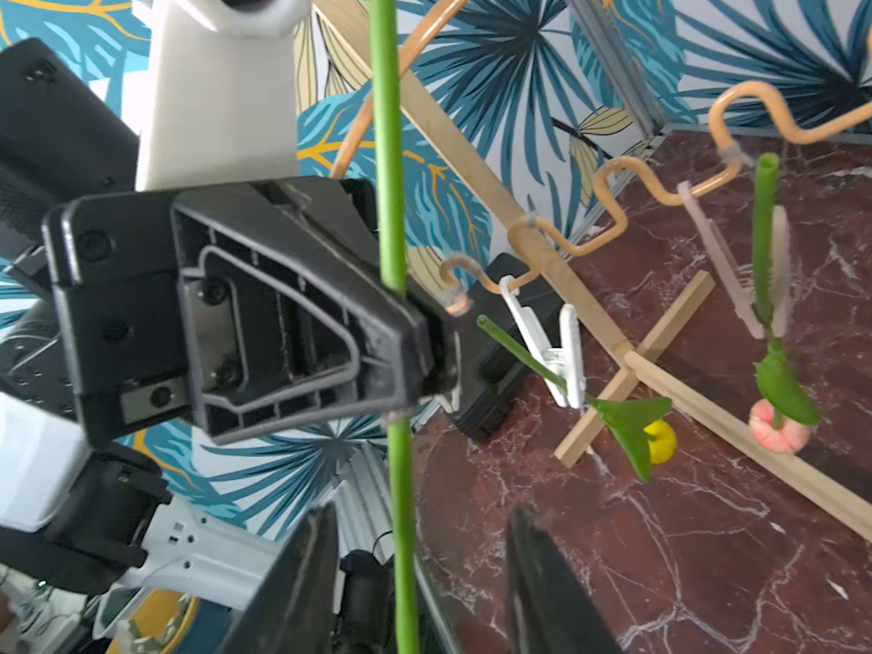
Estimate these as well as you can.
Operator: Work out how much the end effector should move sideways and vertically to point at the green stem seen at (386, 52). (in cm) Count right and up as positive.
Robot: -0.6, 8.0
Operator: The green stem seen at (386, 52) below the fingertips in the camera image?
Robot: no
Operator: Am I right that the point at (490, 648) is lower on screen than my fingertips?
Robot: yes
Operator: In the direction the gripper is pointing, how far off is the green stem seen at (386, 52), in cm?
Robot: 2.9
